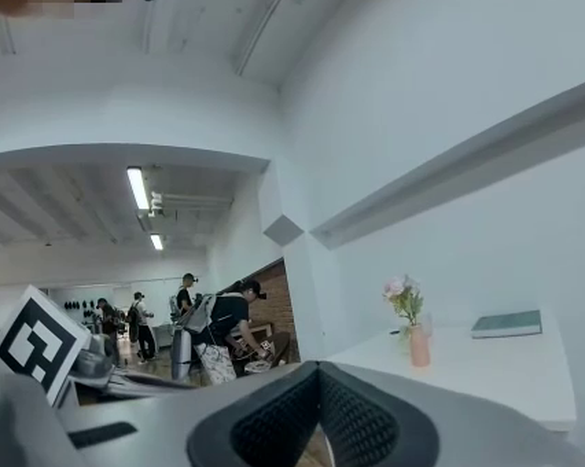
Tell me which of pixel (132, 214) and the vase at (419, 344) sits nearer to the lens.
The vase at (419, 344)
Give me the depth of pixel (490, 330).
47.7cm
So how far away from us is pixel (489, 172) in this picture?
63.8cm
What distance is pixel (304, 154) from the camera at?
159.4cm
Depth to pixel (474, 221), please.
69.5cm
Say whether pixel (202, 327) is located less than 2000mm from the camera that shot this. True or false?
True
